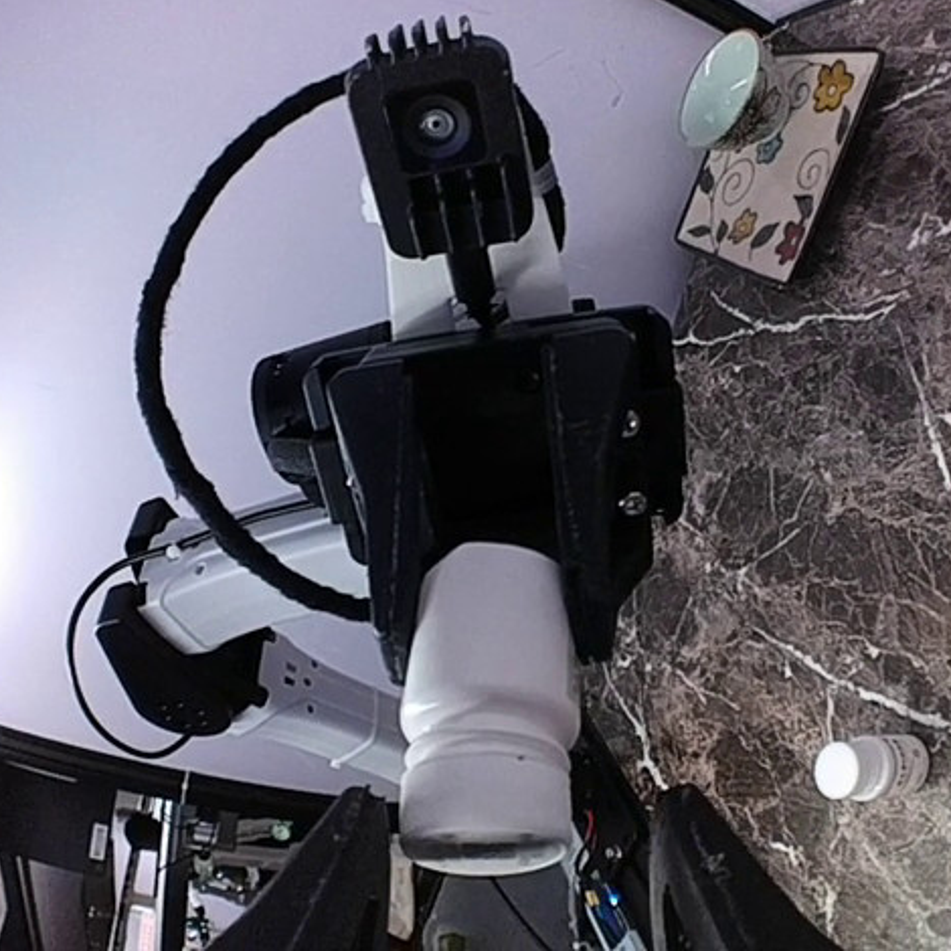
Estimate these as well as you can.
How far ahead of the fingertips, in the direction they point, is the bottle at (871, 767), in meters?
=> Still 0.128 meters.
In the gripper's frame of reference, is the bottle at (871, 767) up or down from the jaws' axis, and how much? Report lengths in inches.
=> The gripper's vertical error to the bottle at (871, 767), expressed in its own frame, is 6.3 inches down.
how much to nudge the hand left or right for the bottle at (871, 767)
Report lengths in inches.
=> For the bottle at (871, 767): 6.5 inches to the right.
